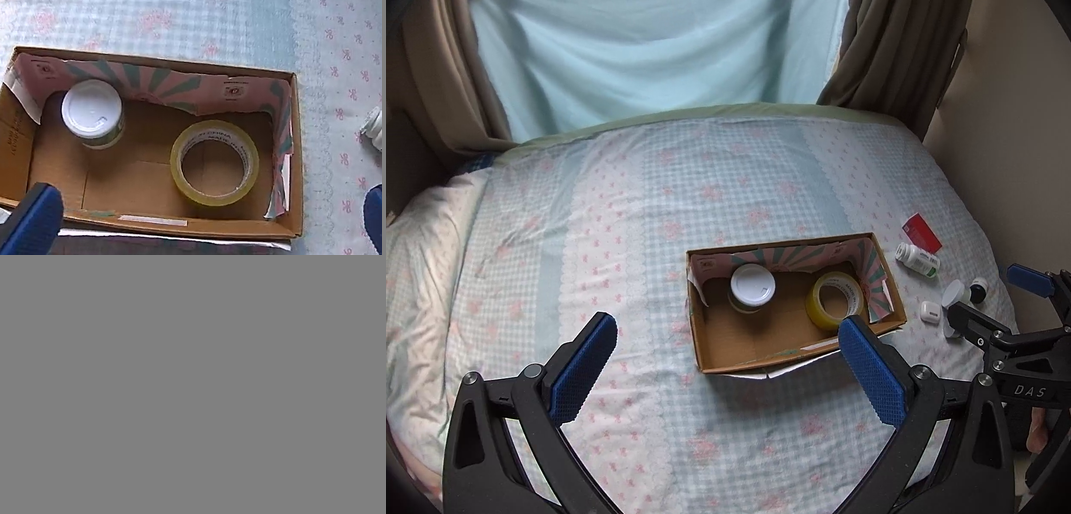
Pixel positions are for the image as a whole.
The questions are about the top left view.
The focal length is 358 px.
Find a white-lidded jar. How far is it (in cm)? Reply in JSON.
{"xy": [91, 111], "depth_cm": 37.3}
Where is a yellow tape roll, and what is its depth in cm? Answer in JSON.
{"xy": [215, 163], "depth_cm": 40.8}
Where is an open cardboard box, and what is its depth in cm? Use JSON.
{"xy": [4, 148], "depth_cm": 33.2}
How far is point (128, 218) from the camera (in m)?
0.32
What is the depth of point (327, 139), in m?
0.43
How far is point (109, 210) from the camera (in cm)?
37.6
